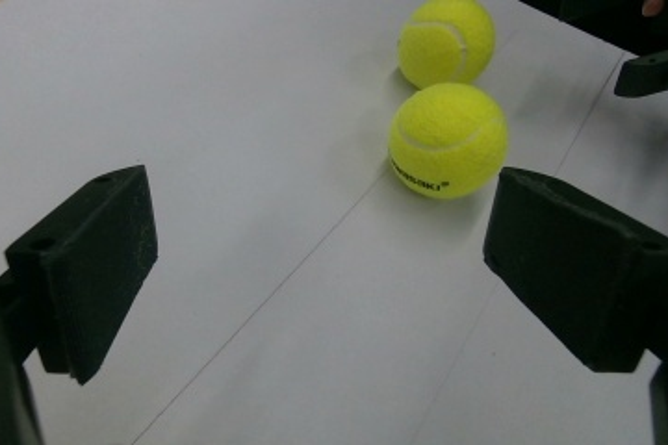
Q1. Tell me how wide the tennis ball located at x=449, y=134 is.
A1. 6.1cm

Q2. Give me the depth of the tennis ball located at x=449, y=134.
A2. 21.0cm

